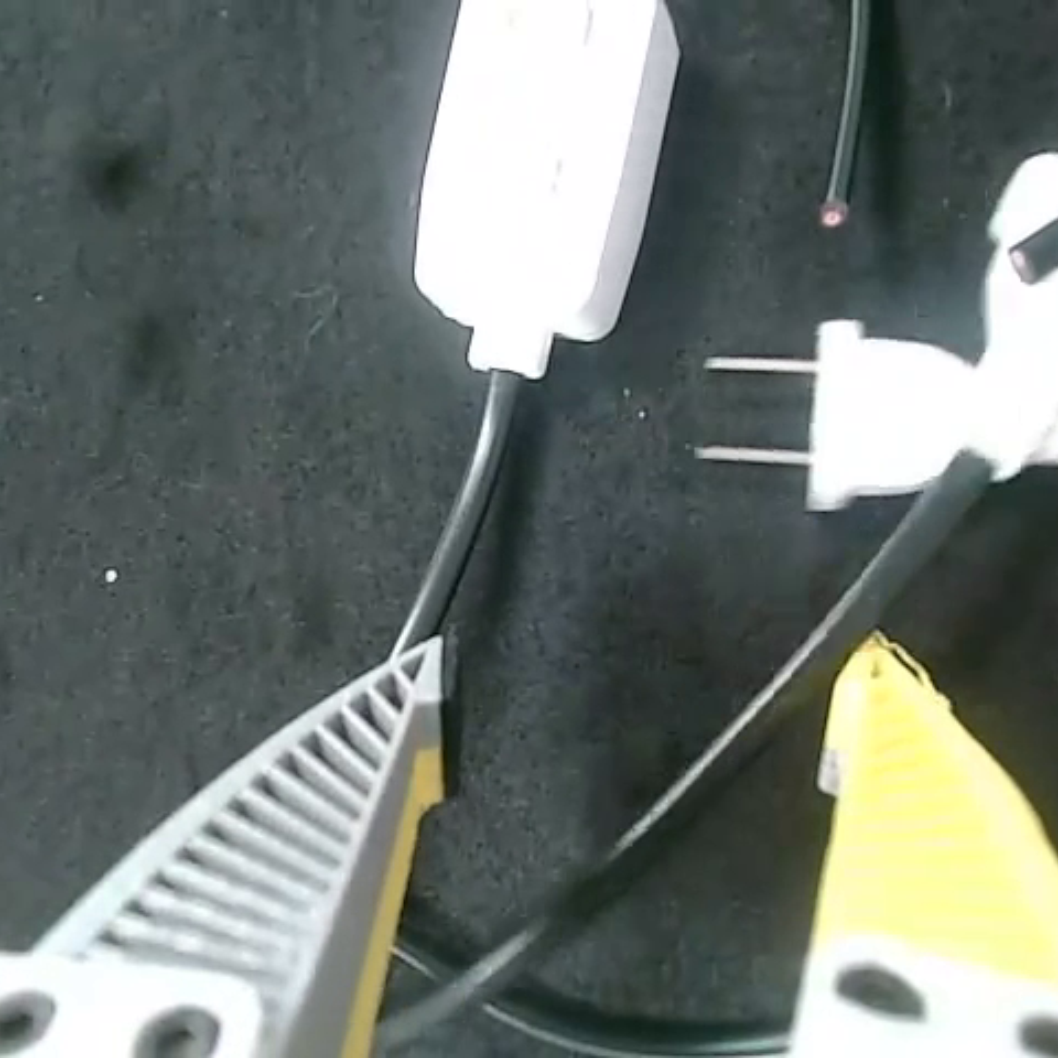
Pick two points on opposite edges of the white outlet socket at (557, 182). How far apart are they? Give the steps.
Physical size ≈ 3.3 cm
Endpoints: (428, 156), (649, 201)
Size in the image = √((649 − 428)² + (201 − 156)²) = 226 px
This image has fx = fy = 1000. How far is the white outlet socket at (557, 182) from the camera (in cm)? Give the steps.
Depth = focal length × physical size / size in the image = 1000 × 3.3 / 226 = 14.6 cm
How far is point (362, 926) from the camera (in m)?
0.09
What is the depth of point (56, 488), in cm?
18.3
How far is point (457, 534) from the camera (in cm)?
15.5
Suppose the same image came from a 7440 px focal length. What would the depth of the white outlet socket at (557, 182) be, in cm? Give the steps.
Depth = focal length × physical size / size in the image = 7440 × 3.3 / 226 = 108.6 cm
